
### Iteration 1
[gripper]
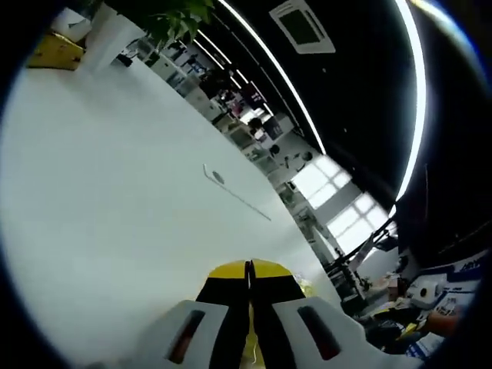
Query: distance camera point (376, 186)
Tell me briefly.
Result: Looks like 3.68 m.
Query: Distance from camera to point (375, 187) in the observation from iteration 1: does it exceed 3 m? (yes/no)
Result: Yes.
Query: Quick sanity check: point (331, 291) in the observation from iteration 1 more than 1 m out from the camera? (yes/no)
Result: No.

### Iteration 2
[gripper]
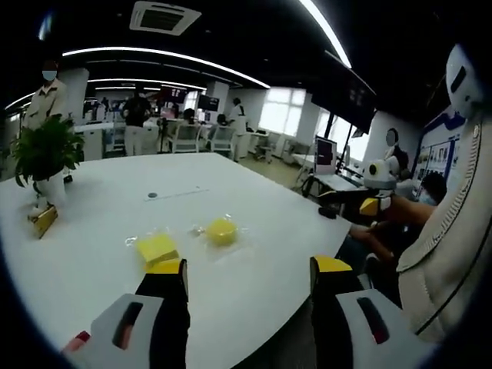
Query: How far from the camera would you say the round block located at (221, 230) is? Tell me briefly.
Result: It's roughly 0.43 m from the lens.
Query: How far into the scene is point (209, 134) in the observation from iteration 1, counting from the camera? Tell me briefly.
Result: I'd estimate 0.65 m.
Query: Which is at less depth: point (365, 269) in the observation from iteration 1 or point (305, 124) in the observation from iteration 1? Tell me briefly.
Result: I'd say point (365, 269) in the observation from iteration 1.

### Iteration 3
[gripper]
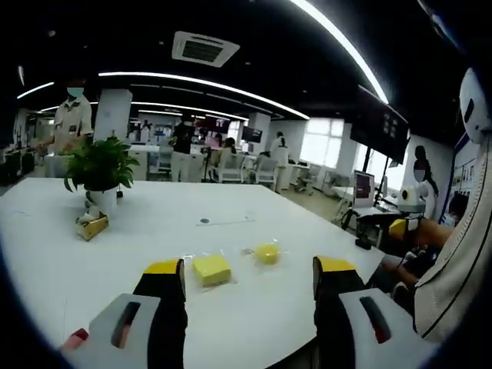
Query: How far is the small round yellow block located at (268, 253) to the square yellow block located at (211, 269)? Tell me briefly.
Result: approx 0.20 m
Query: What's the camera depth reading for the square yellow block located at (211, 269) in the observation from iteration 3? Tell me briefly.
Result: That's 0.37 m.
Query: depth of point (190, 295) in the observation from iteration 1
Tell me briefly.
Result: 0.12 m.
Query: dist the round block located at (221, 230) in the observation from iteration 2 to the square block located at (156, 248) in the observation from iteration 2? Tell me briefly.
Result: Somewhere around 0.18 m.
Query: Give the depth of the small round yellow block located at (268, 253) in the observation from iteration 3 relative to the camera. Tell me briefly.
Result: Somewhere near 0.49 m.
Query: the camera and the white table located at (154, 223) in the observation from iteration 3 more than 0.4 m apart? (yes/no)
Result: Yes.
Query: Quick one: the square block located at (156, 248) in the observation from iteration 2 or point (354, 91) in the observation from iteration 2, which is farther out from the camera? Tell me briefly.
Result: point (354, 91) in the observation from iteration 2
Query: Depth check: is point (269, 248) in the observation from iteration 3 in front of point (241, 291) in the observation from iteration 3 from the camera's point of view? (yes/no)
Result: No.
